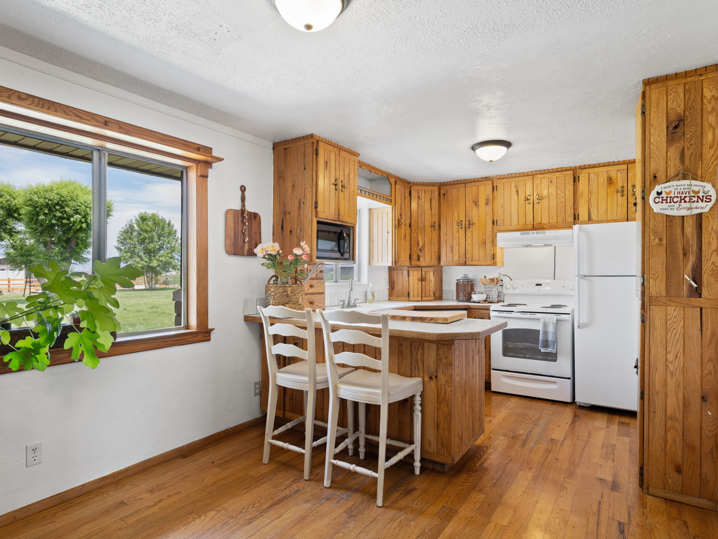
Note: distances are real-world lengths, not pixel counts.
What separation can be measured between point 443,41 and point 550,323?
9.60 feet

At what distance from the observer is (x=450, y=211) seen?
16.8 ft

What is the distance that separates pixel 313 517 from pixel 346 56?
7.42 ft

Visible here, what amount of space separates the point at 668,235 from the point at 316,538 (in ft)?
7.58

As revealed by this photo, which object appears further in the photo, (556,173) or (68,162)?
(556,173)

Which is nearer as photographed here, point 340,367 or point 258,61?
point 258,61

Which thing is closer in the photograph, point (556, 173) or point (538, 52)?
point (538, 52)

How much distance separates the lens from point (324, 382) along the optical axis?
259 centimetres

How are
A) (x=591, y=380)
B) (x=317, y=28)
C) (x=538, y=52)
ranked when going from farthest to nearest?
(x=591, y=380), (x=538, y=52), (x=317, y=28)

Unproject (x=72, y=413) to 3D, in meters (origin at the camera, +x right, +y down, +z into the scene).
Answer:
(-1.54, 0.77, 2.33)

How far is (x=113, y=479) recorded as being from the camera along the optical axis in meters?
2.49

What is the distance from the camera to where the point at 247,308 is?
11.1 ft

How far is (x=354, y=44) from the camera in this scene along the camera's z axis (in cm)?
204

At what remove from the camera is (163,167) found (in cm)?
296

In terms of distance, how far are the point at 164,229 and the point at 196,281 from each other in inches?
16.2

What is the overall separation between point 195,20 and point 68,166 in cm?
120

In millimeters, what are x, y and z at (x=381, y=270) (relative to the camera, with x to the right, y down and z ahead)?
(264, 15, 5221)

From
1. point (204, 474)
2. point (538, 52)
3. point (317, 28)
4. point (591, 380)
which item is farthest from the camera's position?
point (591, 380)

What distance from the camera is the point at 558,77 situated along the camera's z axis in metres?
2.37

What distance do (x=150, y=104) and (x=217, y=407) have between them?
2.08 metres

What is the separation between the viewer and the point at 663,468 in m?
2.31

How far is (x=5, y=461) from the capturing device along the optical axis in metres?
2.07

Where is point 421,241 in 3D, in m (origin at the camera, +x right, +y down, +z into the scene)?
(0.73, -0.33, 5.13)
